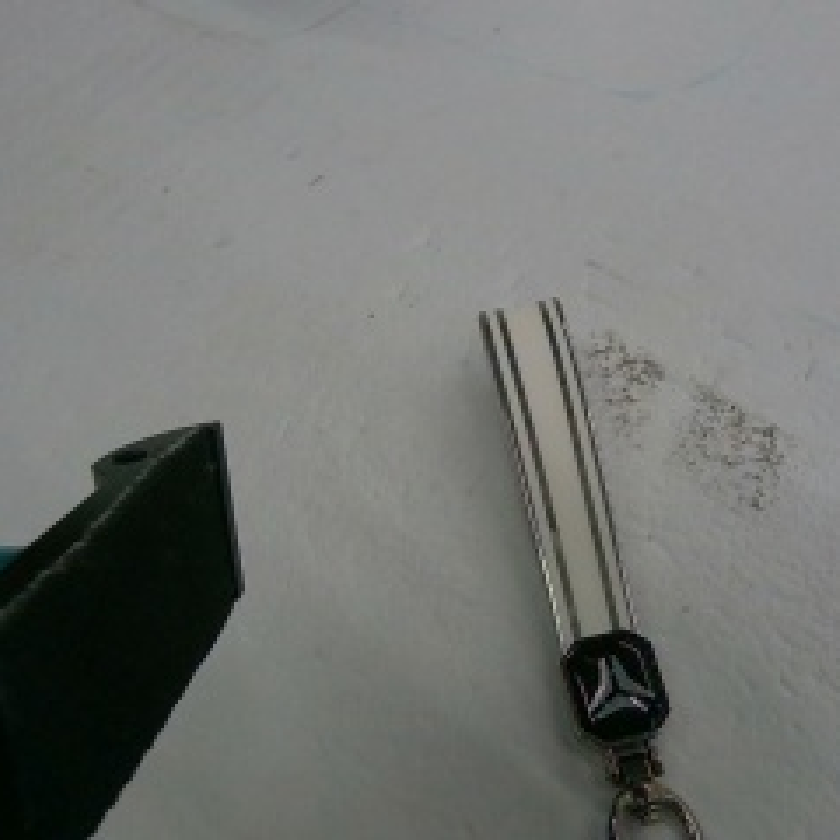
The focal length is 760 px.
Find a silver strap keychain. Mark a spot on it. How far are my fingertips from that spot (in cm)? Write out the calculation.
Where the fingertips would meet: at (573, 477), depth ≈ 11.2 cm
Silver strap keychain: at (610, 663), depth ≈ 12.7 cm
Forward = object depth − fingertip depth = 12.7 − 11.2 = 1.5 cm
Right of the fingertips ≈ 0.8 cm
Down from the fingertips ≈ 3.2 cm
Distance = √(forward² + right² + down²) = √(1.5² + 0.8² + 3.2²) = 3.6 cm
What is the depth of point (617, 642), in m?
0.130
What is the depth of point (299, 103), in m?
0.232
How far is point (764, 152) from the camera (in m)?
0.209
